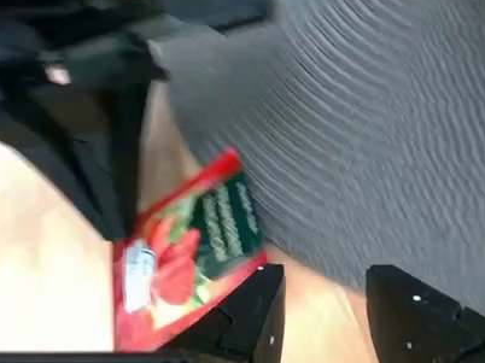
At what distance from the camera does the red strawberry tea sachet appear? I need it in cm. A rough figure will do.
Answer:
17 cm
By how much, and which way, is the red strawberry tea sachet off to the side of the gripper? I need it in cm. A rough figure will do.
Answer:
5 cm left
